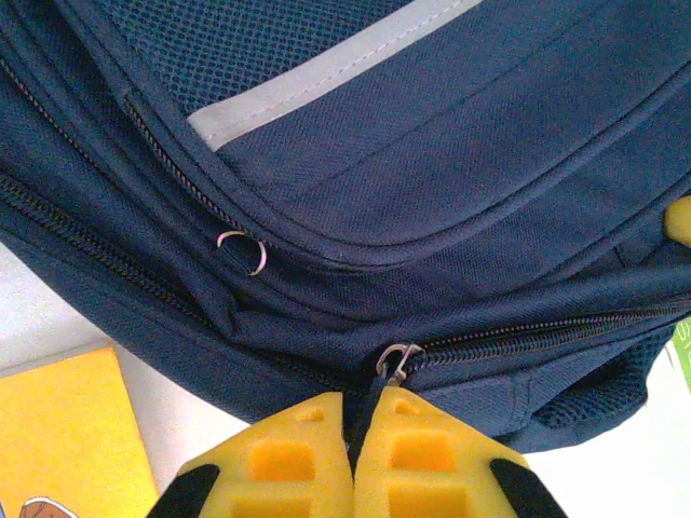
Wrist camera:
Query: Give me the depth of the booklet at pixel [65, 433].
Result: 152 millimetres
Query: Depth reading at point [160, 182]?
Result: 109 millimetres
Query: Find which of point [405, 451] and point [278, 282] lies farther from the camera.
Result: point [278, 282]
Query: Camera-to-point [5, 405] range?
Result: 145 millimetres
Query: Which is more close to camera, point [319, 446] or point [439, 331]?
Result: point [319, 446]
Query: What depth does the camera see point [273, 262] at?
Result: 117 millimetres
